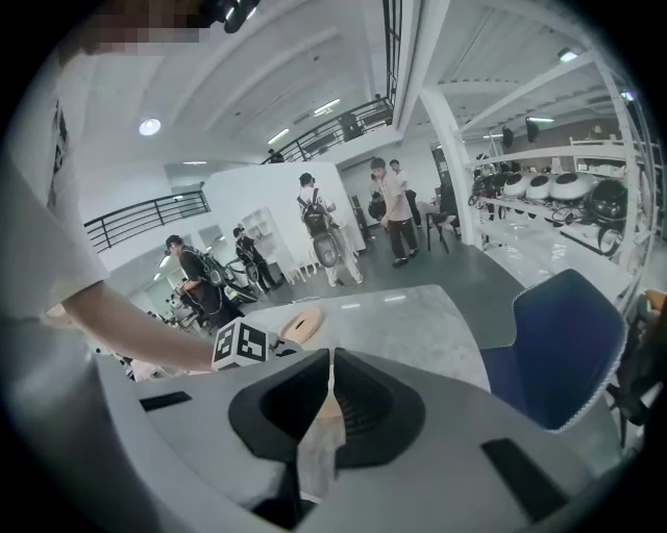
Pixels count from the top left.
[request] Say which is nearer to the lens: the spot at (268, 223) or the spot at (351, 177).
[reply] the spot at (268, 223)
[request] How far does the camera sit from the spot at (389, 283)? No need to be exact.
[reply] 2.1 m
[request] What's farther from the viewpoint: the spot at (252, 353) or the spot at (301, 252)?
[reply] the spot at (301, 252)
